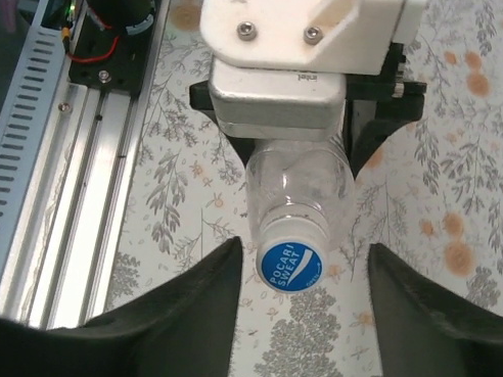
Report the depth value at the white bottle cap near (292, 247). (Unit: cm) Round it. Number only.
16
